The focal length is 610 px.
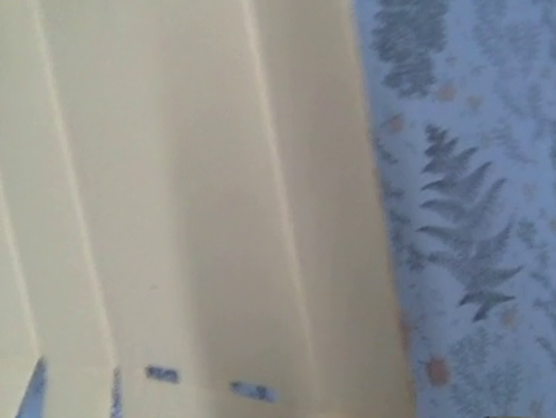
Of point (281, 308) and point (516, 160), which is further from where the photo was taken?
point (516, 160)

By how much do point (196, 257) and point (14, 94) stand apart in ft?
0.343

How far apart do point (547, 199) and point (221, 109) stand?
1.396 ft

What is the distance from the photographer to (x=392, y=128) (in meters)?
0.437

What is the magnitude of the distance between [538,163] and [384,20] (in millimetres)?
184

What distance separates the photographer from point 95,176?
0.678 ft

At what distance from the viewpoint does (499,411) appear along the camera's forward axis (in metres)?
0.459

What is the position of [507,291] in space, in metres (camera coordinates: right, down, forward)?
(0.184, 0.066, 0.474)

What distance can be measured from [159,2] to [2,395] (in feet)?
0.633

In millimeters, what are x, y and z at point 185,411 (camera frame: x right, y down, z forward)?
(-30, 66, 198)

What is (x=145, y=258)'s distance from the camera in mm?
196

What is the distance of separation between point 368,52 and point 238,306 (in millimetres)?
312

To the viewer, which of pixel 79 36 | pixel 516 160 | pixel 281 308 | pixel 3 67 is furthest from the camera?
pixel 516 160

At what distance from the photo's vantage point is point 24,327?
0.260m

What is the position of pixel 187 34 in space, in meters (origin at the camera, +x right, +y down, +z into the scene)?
(-0.023, -0.045, 0.160)

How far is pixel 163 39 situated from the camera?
167 millimetres

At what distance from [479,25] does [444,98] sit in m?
0.077

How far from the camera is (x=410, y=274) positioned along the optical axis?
434 millimetres

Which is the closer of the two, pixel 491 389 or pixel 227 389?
pixel 227 389

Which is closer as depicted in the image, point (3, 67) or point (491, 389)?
point (3, 67)

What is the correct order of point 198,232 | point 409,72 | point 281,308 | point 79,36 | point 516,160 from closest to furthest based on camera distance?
1. point 281,308
2. point 198,232
3. point 79,36
4. point 409,72
5. point 516,160

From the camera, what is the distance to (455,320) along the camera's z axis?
44.8 centimetres

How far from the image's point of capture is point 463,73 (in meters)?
0.474
